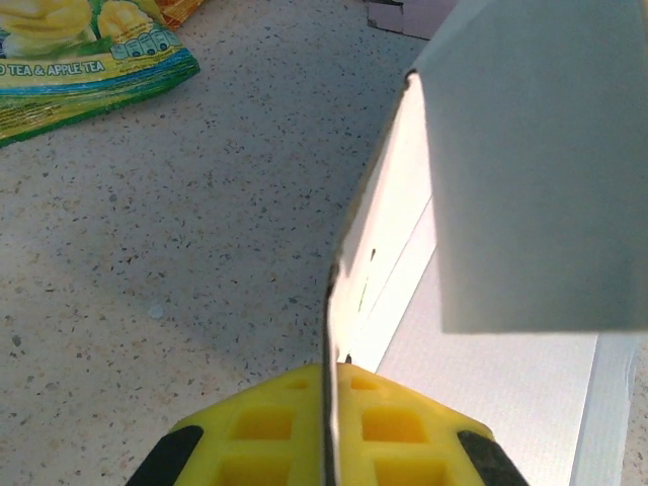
(1) The paper box @ (388,329) — left of the gripper or not? Reply YES or NO.
Solution: NO
(2) need to line up on the snack bag @ (79,60), how much each way
Report lengths in centimeters.
Solution: left: 14.3 centimetres and up: 6.4 centimetres
(3) What's the forward offset of the paper box @ (388,329) from the fingertips along the tool axis? Report lengths in centimeters.
Solution: 11.1 centimetres
(4) How far should the end effector advance along its axis to be level with the snack bag @ (79,60)? Report lengths in centimeters.
Solution: 17.3 centimetres
